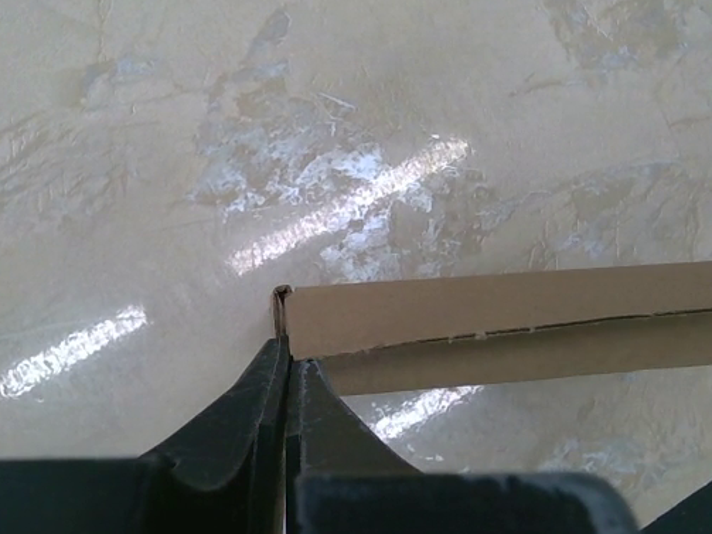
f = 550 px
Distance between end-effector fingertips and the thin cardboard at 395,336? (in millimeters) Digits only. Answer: 28
